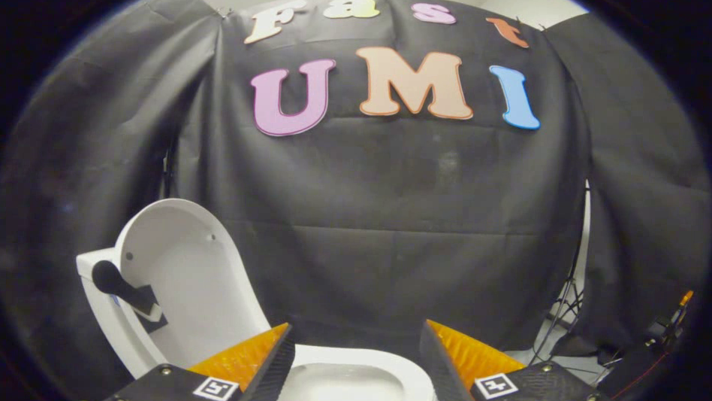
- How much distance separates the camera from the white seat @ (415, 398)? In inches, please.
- 11.0 inches
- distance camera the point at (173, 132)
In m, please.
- 0.650 meters
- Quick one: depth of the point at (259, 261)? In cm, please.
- 76.5 centimeters
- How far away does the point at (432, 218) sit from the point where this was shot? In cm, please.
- 71.1 centimeters
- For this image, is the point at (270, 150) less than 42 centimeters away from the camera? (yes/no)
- no
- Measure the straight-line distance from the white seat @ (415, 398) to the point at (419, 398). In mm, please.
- 7 millimeters
